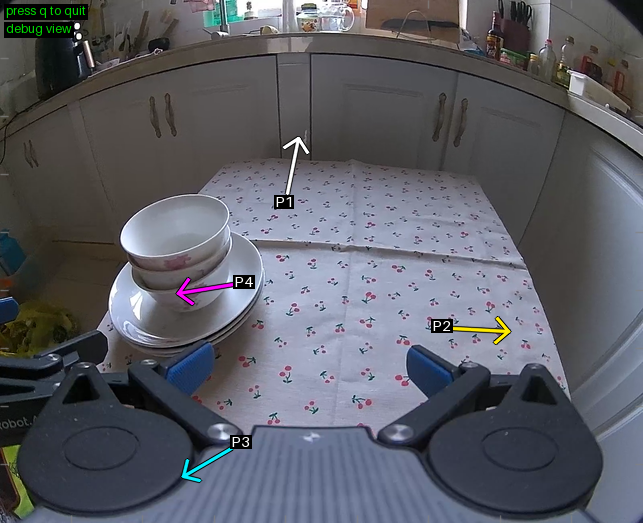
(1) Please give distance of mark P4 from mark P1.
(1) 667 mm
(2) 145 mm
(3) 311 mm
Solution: 1
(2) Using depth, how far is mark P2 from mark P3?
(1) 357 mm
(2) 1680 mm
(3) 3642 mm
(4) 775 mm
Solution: 1
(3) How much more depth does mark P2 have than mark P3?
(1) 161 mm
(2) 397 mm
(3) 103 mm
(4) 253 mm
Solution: 4
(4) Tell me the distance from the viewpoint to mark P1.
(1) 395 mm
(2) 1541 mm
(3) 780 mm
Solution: 3
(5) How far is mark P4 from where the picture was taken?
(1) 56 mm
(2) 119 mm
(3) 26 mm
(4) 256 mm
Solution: 4
